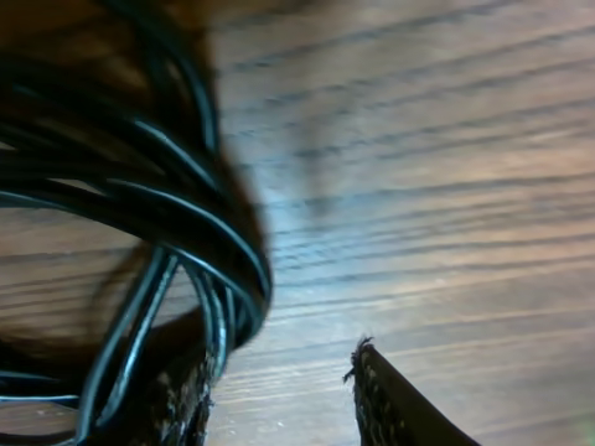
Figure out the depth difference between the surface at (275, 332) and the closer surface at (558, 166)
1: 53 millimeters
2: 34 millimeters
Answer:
2
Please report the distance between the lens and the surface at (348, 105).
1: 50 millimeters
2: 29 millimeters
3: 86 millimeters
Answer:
3
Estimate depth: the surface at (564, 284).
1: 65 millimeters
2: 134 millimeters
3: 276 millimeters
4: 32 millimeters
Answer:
2
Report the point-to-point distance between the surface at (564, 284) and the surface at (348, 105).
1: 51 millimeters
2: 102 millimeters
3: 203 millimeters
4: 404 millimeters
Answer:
2
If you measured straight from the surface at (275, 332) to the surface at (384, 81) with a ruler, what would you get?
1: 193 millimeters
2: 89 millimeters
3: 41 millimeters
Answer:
2
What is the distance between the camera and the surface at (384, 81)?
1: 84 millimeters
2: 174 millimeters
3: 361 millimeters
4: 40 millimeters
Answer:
1
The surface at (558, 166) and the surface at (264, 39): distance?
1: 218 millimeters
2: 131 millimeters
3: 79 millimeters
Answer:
3
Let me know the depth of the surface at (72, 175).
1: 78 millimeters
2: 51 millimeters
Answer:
1
